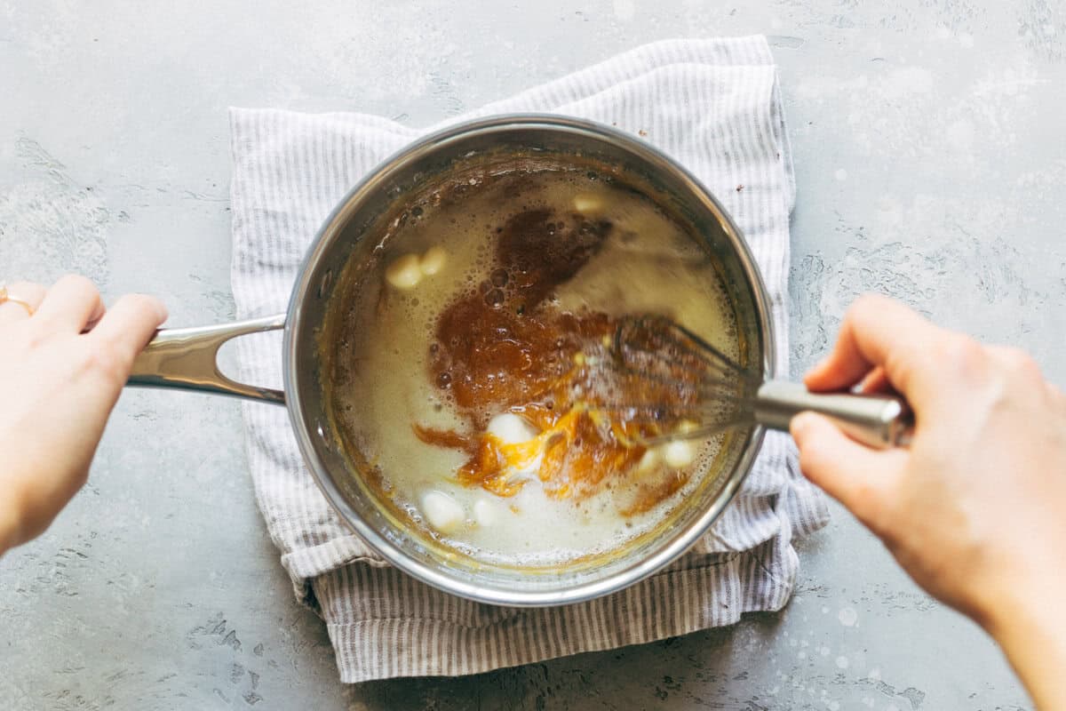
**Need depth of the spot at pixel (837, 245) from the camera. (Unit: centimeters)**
57.9

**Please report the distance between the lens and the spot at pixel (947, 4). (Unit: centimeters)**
58.6

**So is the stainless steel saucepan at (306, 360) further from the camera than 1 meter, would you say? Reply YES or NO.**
NO

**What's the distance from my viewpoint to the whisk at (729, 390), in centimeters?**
51.6

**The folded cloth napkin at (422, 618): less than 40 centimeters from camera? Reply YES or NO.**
NO

